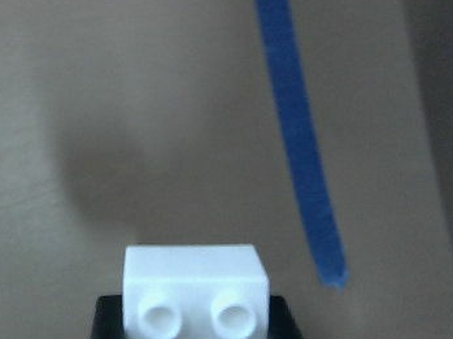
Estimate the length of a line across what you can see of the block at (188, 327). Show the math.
Actual size ≈ 3.3 cm
Edges: (125, 327), (266, 327)
Apparent size = 266 - 125 = 141 px
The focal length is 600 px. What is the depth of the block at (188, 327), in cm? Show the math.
Distance from the camera = focal length × actual size / apparent size = 600 × 3.3 / 141 = 14.0 cm
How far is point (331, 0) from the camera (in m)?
0.19
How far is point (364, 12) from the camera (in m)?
0.19
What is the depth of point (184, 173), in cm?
19.8
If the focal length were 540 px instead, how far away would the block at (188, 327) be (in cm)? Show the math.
Distance from the camera = focal length × actual size / apparent size = 540 × 3.3 / 141 = 12.6 cm
